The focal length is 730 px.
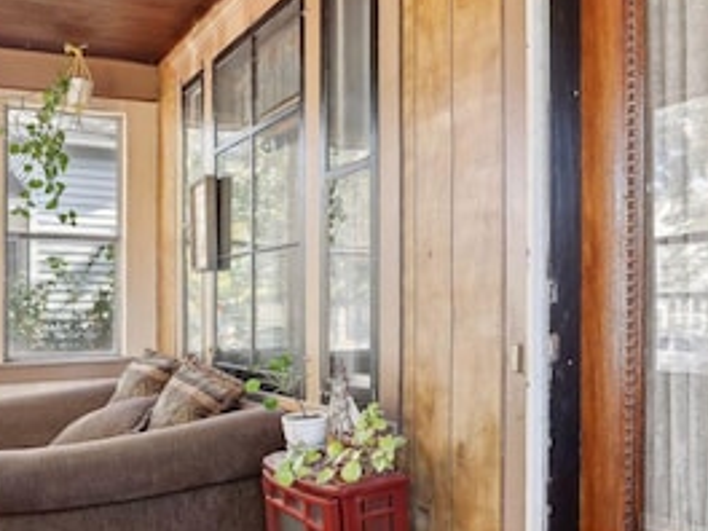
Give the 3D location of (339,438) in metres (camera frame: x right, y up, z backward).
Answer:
(-0.06, -0.56, -2.32)

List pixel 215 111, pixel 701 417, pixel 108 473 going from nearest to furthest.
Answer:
pixel 701 417, pixel 108 473, pixel 215 111

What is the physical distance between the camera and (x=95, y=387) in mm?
4060

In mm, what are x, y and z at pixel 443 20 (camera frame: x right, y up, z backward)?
(262, 741, -2329)

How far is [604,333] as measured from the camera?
1893 millimetres

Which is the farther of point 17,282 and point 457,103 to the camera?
point 17,282

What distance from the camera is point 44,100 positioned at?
4376mm

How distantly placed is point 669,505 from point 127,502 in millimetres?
1878

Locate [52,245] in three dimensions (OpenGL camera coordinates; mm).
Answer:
(-1986, 120, -4655)

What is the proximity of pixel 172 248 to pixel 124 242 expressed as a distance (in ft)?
1.32

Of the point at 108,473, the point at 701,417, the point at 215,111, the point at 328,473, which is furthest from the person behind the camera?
the point at 215,111

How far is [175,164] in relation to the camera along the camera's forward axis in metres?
4.69

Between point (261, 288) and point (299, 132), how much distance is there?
81 centimetres

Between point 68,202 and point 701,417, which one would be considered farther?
point 68,202

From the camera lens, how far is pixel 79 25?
427 centimetres

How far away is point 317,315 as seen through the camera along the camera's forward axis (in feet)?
9.74

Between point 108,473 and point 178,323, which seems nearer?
point 108,473

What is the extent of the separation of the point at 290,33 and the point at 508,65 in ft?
4.98

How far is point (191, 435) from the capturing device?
2.76m

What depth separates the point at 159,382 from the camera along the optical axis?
3.62m

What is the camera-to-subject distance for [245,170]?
12.4ft

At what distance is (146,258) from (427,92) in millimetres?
3024

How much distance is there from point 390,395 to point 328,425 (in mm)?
261
